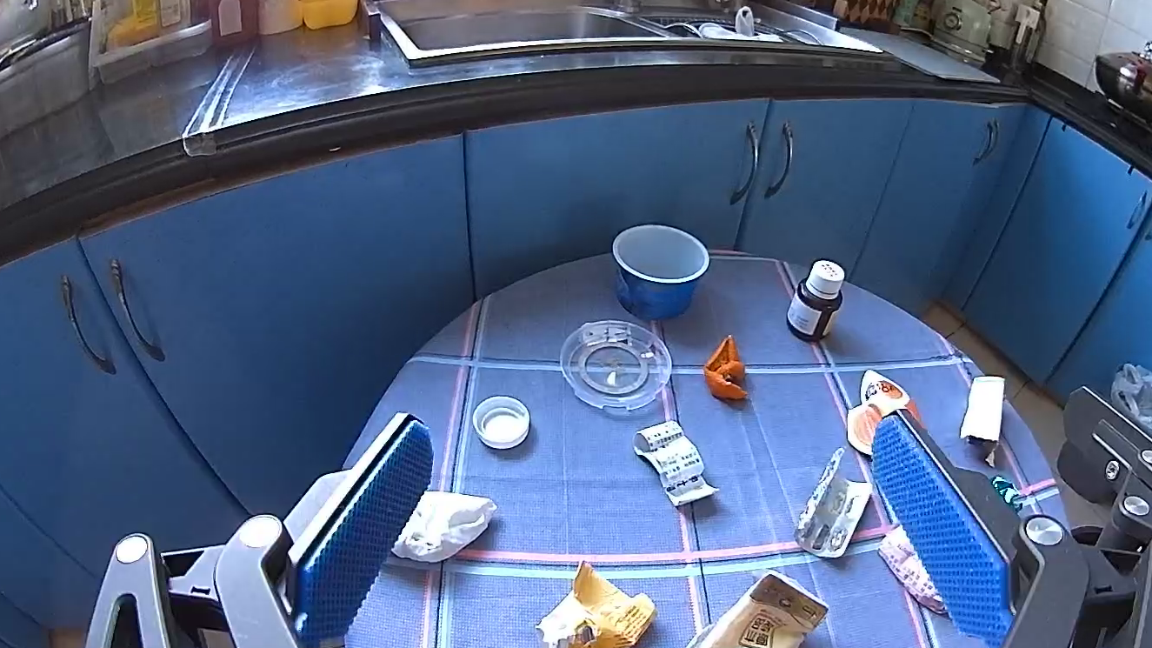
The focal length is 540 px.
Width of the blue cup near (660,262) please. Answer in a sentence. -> A grasp on the blue cup near (660,262) requires a jaw opening of about 8.4 cm.
